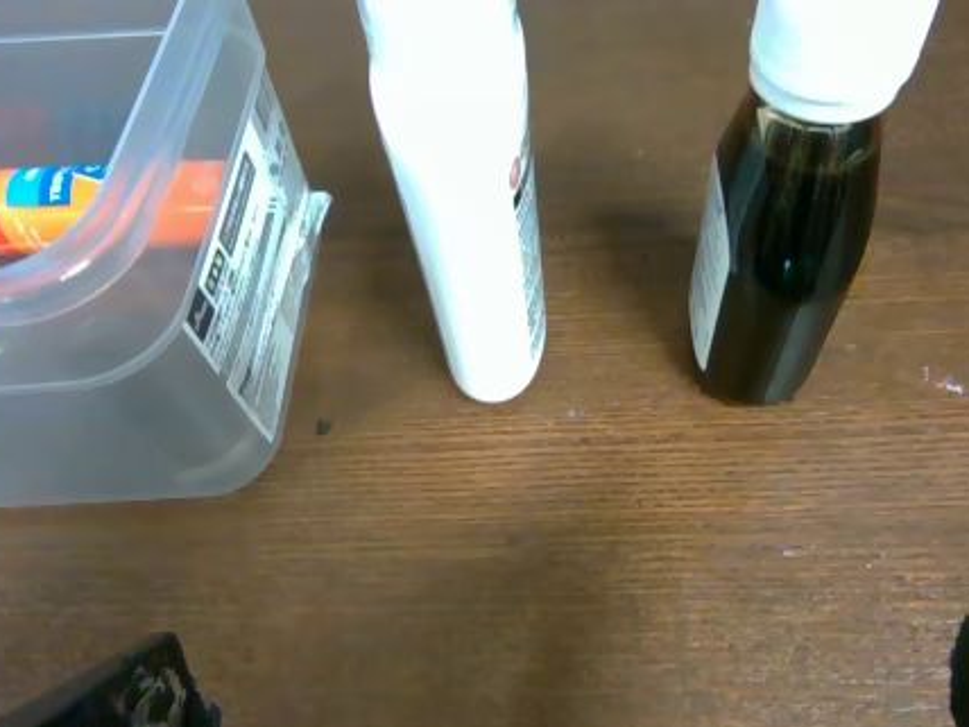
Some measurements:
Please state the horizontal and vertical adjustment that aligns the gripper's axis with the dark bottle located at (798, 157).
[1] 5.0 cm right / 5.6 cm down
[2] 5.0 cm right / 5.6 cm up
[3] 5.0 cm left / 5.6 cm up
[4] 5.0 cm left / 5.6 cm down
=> [2] 5.0 cm right / 5.6 cm up
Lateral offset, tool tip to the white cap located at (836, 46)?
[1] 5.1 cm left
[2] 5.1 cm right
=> [2] 5.1 cm right
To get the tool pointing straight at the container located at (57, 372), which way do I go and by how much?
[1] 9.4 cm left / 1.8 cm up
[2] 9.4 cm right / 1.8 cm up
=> [1] 9.4 cm left / 1.8 cm up
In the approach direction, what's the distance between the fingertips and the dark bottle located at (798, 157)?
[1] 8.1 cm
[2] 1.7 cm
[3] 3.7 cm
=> [1] 8.1 cm
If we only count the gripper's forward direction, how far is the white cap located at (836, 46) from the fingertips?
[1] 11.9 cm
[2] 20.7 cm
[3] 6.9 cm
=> [3] 6.9 cm
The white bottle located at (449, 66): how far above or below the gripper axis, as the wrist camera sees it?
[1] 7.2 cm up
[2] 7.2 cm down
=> [1] 7.2 cm up
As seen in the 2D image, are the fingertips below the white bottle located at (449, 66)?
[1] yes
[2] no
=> [1] yes
